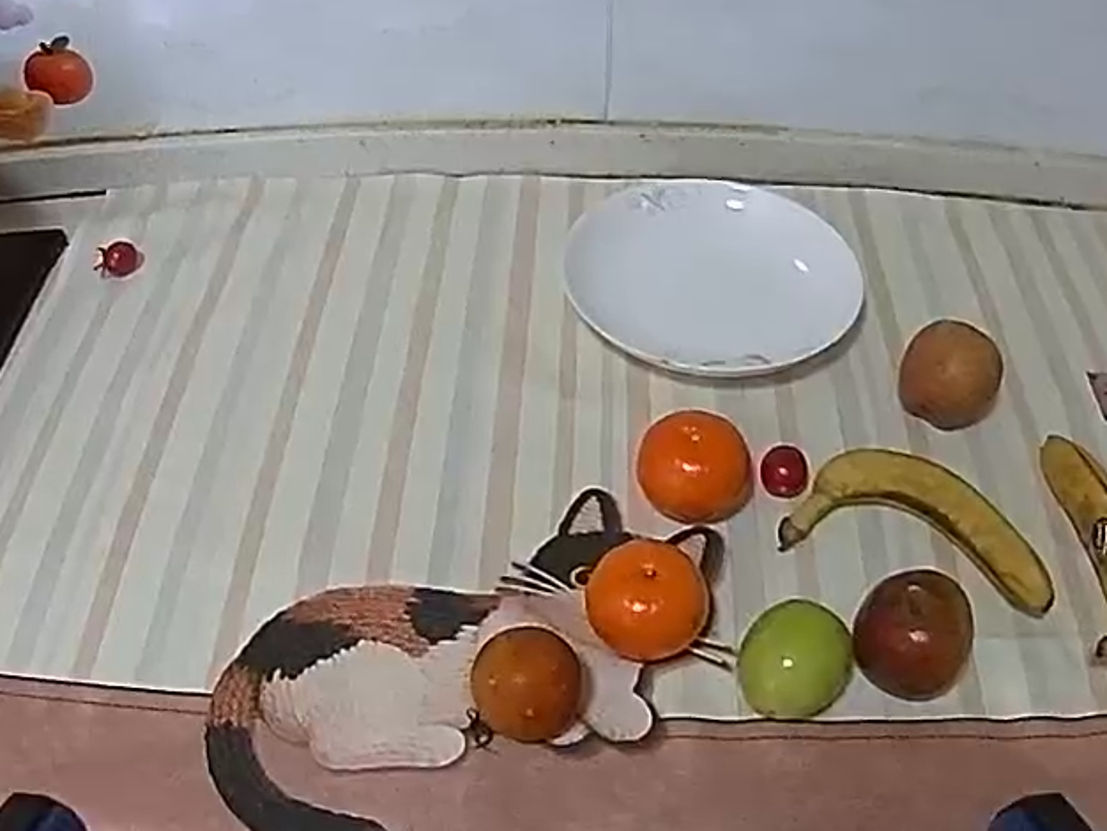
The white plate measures 0.206m across.
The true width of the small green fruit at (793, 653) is 0.057m.
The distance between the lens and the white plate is 0.748m.
